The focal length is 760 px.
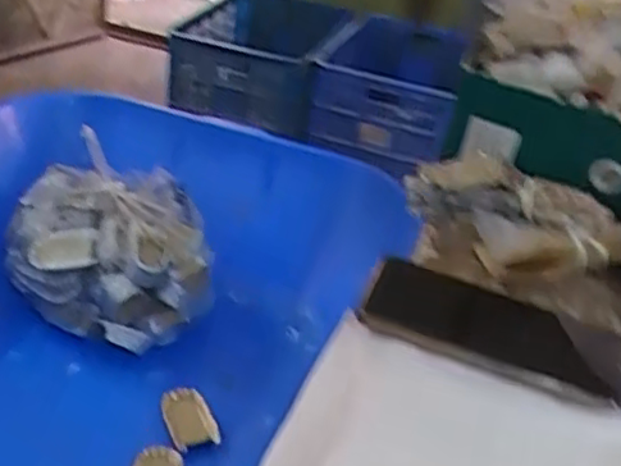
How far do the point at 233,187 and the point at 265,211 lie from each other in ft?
0.17

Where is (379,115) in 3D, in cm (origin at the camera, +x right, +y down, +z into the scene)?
(17.7, -30.1, 197.8)

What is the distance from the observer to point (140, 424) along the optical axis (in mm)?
690

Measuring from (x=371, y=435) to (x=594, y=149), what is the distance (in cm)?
35.1

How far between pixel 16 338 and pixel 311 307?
0.32m

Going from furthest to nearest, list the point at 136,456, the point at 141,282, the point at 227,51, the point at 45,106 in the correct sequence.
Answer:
the point at 227,51 > the point at 45,106 > the point at 141,282 > the point at 136,456

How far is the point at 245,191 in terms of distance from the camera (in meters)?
0.90

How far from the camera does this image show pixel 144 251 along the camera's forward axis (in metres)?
0.73

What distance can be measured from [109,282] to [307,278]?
0.759ft

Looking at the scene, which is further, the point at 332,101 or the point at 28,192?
the point at 332,101

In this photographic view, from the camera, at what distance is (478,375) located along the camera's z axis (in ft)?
1.47

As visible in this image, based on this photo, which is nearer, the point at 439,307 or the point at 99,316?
the point at 439,307

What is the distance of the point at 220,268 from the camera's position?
2.857 ft

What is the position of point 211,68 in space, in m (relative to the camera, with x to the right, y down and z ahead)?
(-0.270, -0.450, 2.079)

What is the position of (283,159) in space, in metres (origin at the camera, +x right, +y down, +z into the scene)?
(-0.031, -0.085, 0.881)

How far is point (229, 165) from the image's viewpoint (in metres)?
0.91

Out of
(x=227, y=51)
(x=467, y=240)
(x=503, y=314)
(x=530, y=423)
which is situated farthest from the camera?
(x=227, y=51)

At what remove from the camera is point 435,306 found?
542 millimetres

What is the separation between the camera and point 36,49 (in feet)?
8.27

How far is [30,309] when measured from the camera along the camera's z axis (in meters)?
0.78

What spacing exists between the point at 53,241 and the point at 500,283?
41.7cm

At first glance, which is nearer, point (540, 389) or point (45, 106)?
point (540, 389)

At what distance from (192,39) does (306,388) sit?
5.884 ft
